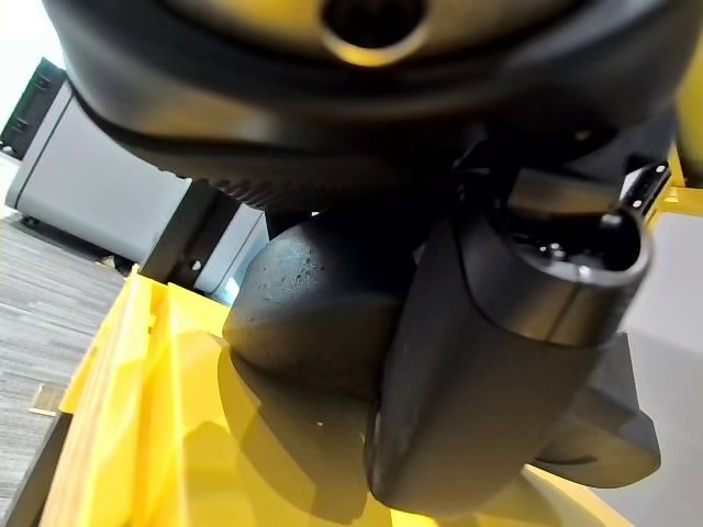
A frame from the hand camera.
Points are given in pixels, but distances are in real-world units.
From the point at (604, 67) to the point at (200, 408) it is 4 inches.
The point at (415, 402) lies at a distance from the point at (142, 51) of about 3 inches.
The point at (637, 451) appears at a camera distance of 4 inches.
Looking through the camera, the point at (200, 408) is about 3 inches away.
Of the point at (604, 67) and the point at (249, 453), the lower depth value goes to the point at (604, 67).
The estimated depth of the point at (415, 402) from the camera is 3 inches.
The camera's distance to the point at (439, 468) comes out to 3 inches.
